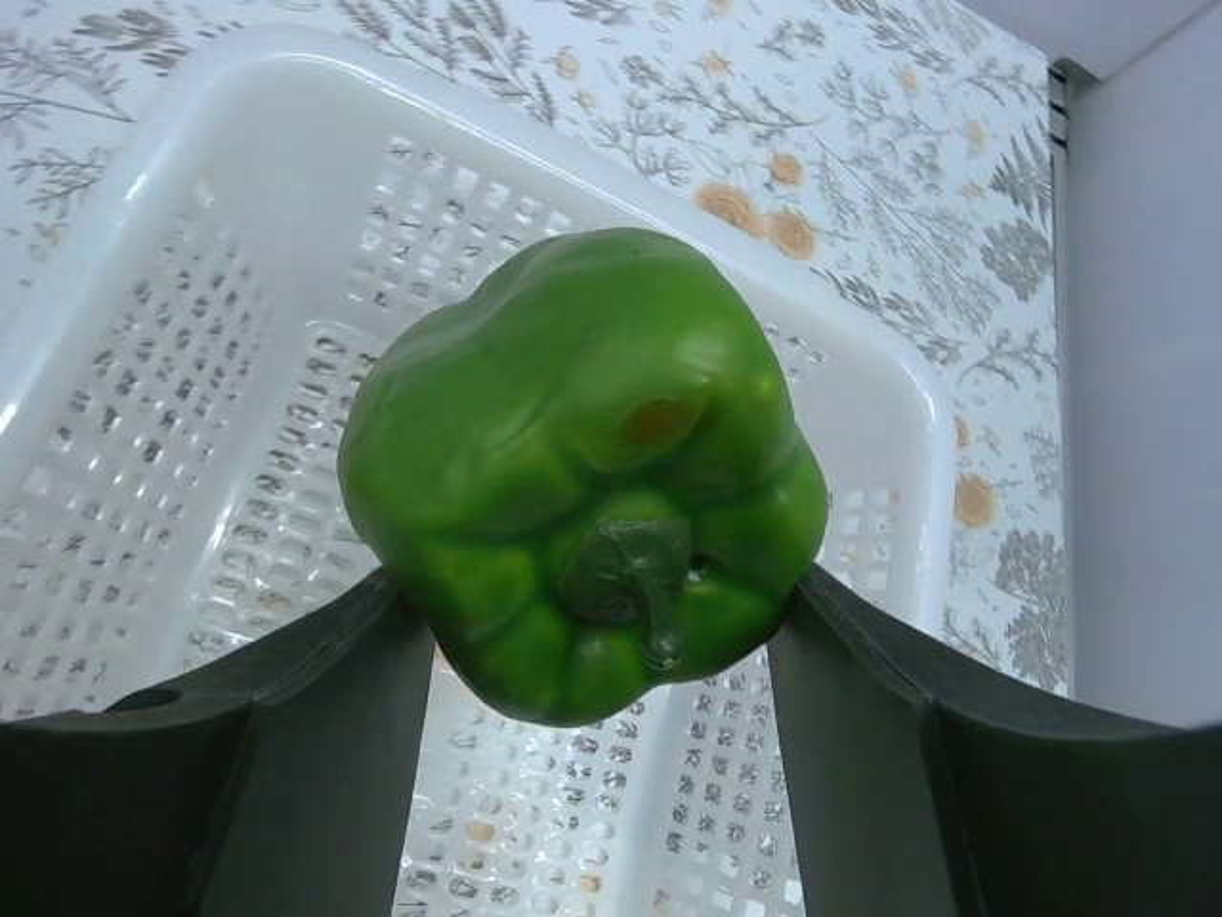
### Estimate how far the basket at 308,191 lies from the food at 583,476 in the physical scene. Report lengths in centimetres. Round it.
My estimate is 18 centimetres.

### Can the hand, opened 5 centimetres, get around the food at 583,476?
no

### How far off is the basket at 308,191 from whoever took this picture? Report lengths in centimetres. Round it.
Its depth is about 23 centimetres.

